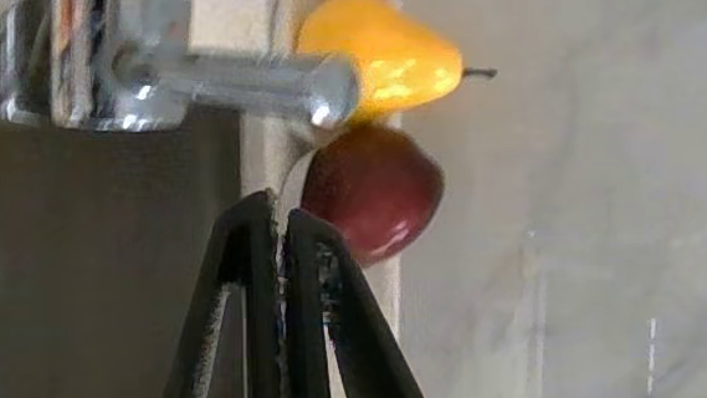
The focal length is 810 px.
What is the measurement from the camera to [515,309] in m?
0.55

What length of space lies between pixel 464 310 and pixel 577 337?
70 millimetres

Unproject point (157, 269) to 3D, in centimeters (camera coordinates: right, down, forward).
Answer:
(-11.9, 4.2, 47.7)

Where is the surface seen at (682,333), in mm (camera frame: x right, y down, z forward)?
(192, 82, 521)

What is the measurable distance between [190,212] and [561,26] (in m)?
0.25

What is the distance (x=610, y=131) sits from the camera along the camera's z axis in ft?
1.73

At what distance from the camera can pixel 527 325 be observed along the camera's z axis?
21.52 inches

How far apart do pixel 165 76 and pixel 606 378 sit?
1.397 feet

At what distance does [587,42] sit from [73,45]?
40.4 centimetres

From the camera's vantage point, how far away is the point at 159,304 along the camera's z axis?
0.48 metres

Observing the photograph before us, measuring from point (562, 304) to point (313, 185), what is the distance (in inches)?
7.06

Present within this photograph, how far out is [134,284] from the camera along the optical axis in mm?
481

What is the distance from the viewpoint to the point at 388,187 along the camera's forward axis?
0.48 metres

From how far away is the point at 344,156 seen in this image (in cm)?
48.8

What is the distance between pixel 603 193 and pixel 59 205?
13.25 inches

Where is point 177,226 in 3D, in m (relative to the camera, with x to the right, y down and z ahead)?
(-0.105, 0.016, 0.472)

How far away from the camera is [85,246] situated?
48.9 cm

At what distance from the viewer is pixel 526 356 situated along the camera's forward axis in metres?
0.55
